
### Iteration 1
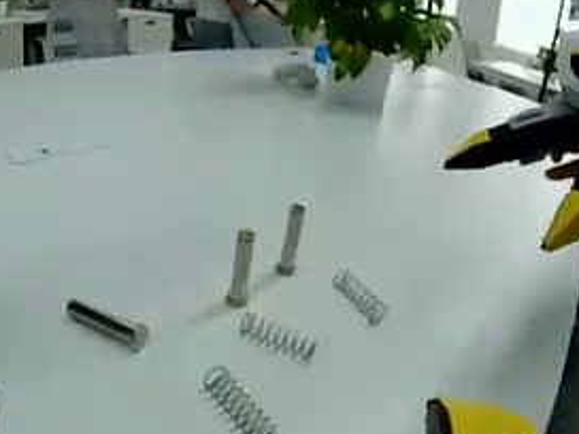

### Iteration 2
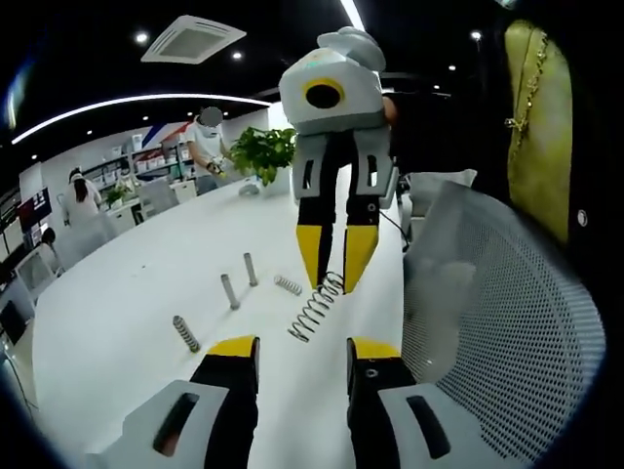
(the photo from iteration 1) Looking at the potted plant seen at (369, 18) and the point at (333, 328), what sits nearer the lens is the point at (333, 328).

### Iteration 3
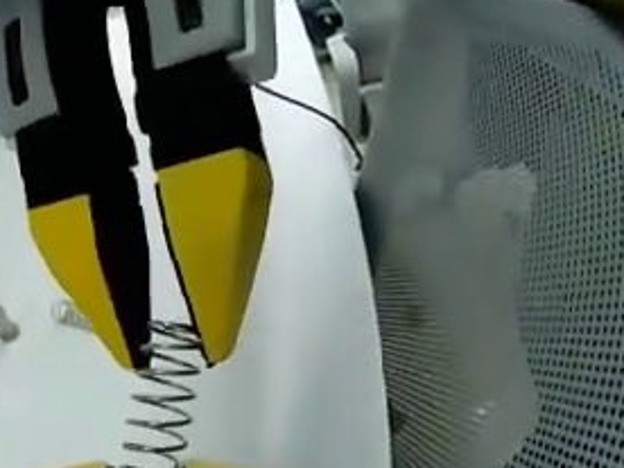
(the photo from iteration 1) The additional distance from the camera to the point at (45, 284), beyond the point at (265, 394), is 1.7 inches.
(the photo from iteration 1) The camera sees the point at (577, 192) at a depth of 10.0 inches.
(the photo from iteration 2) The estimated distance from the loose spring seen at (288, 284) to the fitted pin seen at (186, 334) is 6.8 inches.
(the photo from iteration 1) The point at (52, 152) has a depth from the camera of 20.0 inches.
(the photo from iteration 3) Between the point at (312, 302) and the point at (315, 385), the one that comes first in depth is the point at (315, 385).
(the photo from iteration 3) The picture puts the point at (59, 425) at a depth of 8.5 inches.
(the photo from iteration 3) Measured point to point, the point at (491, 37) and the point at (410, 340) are 7.0 inches apart.
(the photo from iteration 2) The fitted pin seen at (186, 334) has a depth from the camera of 7.9 inches.
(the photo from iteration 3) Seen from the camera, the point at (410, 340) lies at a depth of 10.5 inches.
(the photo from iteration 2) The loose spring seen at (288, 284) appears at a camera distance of 12.7 inches.
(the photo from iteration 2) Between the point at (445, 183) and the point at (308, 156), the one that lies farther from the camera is the point at (445, 183).
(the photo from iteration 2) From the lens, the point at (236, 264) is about 15.9 inches away.
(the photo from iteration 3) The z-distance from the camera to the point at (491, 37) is 9.8 inches.
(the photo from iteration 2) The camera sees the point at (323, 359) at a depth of 8.0 inches.
